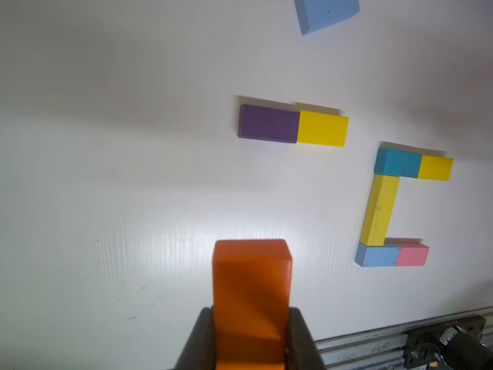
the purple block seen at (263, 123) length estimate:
6.0cm
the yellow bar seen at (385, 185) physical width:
3.3cm
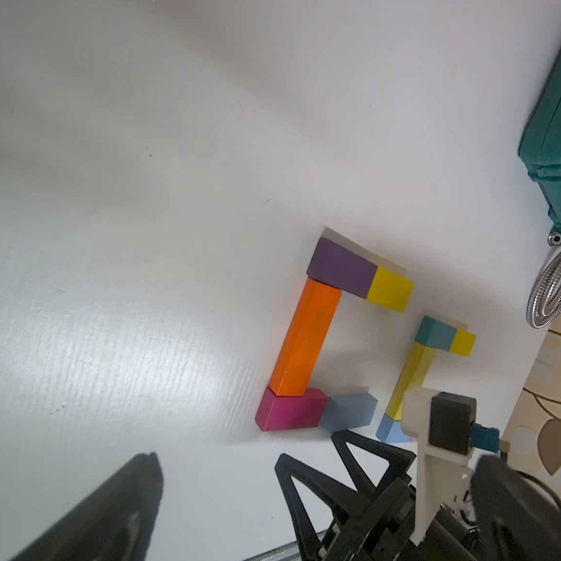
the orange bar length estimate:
8.8cm
